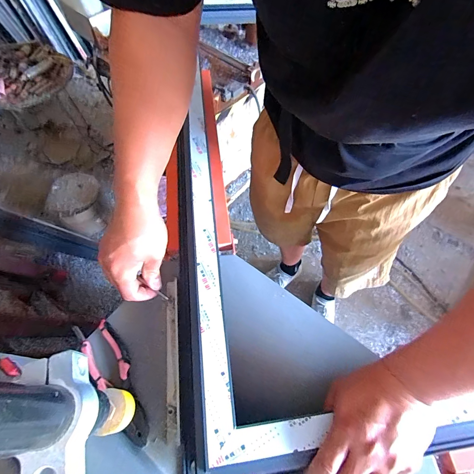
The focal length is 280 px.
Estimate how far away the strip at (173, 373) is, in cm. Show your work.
Opposite edges: (174, 280), (173, 446)
Real span: about 24.4 cm
Span in the image = sqrt((174 - 173)^2 + (446 - 280)^2) = 166 px
Distance = focal length * real span / span in the image = 280 * 24.4 / 166 = 41.2 cm
